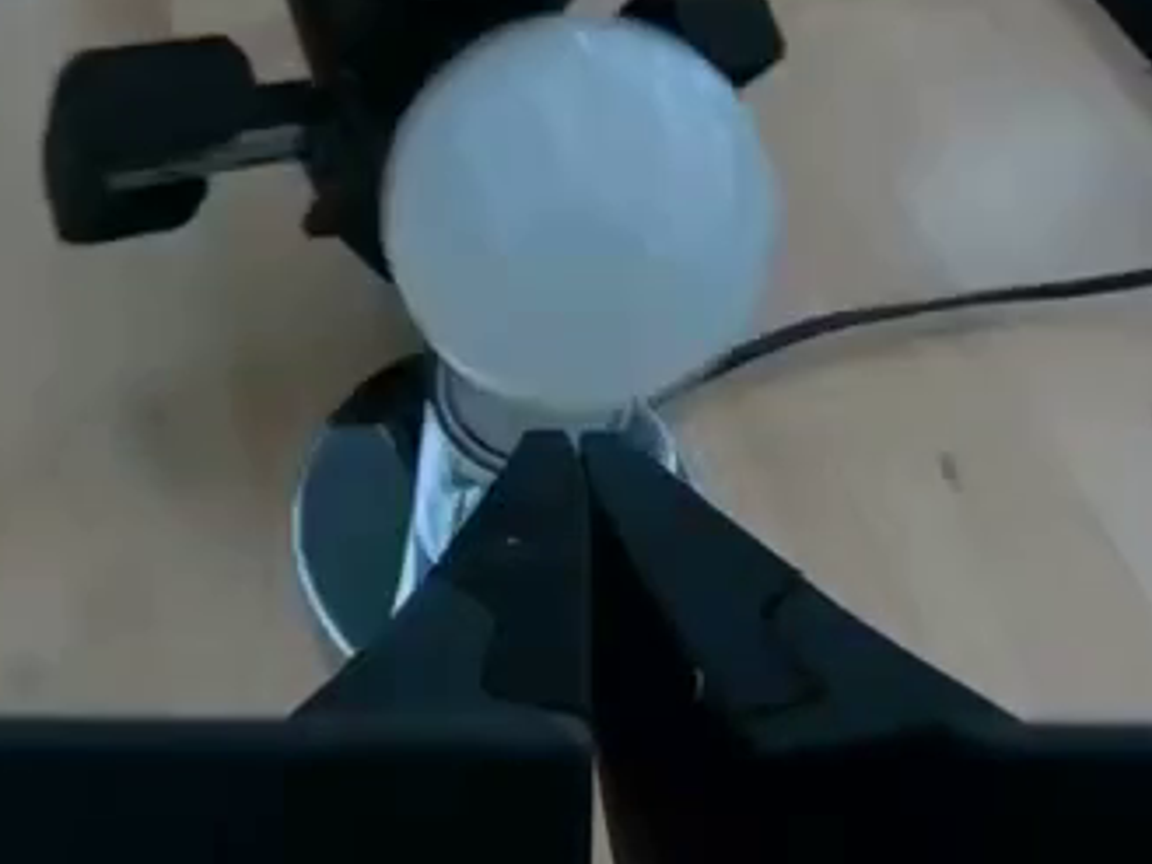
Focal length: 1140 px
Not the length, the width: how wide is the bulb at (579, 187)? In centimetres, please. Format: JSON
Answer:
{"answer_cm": 5.7}
